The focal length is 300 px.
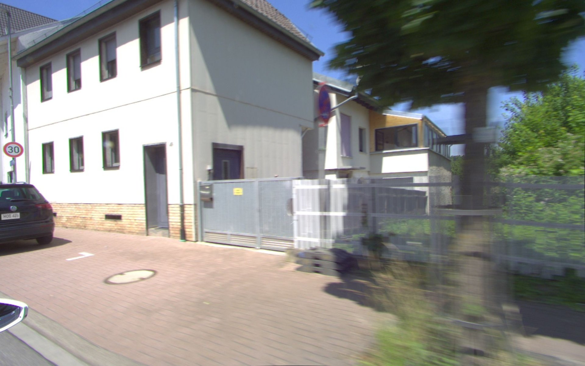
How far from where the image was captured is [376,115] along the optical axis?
9.29 ft

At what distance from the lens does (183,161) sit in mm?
7802

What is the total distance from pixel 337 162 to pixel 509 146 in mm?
10991

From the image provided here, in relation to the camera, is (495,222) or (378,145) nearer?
(495,222)

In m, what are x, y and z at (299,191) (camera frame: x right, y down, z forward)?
(0.13, 0.06, 5.36)

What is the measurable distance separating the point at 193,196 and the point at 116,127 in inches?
152

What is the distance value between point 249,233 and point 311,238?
1.76 metres

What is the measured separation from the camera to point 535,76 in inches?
93.4

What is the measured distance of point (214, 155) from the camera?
815 centimetres

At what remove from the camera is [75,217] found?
1057 cm

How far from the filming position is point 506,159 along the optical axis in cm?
181

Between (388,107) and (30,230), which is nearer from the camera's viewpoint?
(388,107)

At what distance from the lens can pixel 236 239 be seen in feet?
23.4

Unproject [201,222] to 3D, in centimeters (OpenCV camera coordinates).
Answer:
(-237, 84, 780)

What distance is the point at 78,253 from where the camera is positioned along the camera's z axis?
666cm

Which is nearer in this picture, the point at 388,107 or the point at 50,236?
the point at 388,107

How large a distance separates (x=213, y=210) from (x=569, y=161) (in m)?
11.4

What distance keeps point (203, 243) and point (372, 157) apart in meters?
10.9

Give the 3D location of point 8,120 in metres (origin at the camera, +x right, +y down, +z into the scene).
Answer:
(-14.74, -3.41, 15.51)

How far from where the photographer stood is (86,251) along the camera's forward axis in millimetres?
6916

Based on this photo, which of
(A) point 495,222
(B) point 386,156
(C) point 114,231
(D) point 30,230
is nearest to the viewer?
(A) point 495,222

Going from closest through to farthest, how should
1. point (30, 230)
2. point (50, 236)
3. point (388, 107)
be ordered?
point (388, 107), point (30, 230), point (50, 236)

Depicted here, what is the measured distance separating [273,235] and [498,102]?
504cm
